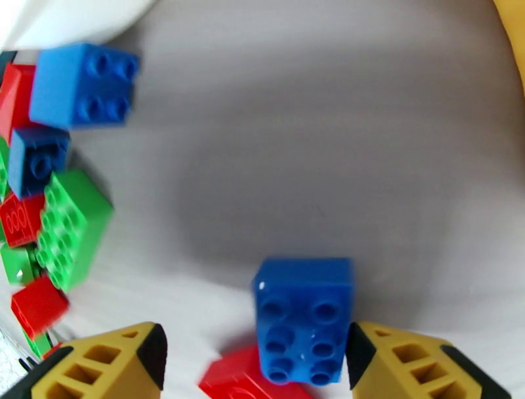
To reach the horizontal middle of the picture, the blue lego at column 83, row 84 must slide right.
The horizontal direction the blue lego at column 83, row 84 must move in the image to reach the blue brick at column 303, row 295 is right.
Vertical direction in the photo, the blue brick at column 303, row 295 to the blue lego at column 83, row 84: up.
